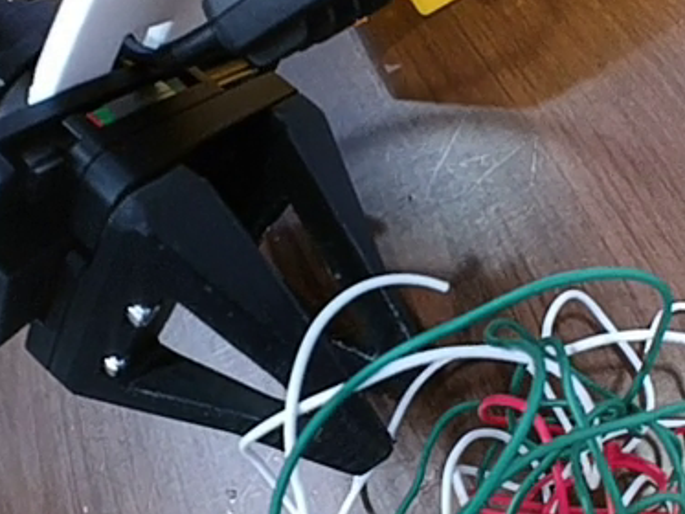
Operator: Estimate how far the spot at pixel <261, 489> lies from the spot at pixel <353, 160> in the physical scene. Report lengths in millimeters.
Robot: ~114 mm
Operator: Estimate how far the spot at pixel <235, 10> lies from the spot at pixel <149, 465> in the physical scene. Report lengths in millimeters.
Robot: ~167 mm
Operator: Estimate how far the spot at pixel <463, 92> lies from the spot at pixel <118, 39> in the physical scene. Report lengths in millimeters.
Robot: ~125 mm
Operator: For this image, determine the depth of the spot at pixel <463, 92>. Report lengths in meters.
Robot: About 0.206 m from the camera.
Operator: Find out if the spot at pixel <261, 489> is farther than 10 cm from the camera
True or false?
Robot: True
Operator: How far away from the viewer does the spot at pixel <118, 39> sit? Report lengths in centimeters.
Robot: Looks like 11.7 cm.
